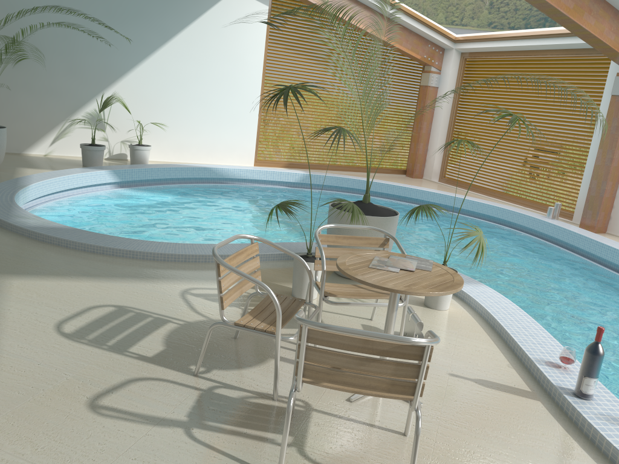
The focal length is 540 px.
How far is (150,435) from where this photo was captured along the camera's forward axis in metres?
2.45

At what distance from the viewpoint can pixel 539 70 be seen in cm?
1064

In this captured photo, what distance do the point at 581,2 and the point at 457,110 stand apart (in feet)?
17.1

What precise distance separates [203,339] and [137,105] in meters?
7.89

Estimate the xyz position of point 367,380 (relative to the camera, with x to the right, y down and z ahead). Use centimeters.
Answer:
(24, 62, 223)

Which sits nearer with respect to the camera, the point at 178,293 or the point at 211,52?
the point at 178,293

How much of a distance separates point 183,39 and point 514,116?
7.99 meters

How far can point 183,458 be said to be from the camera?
2329 millimetres

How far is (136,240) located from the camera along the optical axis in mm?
5107

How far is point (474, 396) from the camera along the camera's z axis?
3156 mm

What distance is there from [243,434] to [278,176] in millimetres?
8675

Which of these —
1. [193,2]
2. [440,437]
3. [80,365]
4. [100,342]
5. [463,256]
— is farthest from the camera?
[193,2]

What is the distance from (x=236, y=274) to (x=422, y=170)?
10948 mm

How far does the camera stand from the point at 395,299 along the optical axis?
9.77 ft

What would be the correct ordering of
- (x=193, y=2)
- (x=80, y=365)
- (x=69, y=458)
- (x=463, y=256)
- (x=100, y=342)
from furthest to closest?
(x=193, y=2) → (x=463, y=256) → (x=100, y=342) → (x=80, y=365) → (x=69, y=458)

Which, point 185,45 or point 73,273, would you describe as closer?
point 73,273

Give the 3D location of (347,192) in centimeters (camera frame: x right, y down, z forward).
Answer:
(80, -84, 1136)

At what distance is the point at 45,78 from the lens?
31.0ft

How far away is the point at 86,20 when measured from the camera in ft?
31.1

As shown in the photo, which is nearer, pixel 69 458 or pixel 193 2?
pixel 69 458

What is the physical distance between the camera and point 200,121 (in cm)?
1081

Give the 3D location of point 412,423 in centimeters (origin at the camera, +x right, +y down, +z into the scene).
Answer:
(54, 100, 280)

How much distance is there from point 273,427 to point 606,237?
7.23 metres
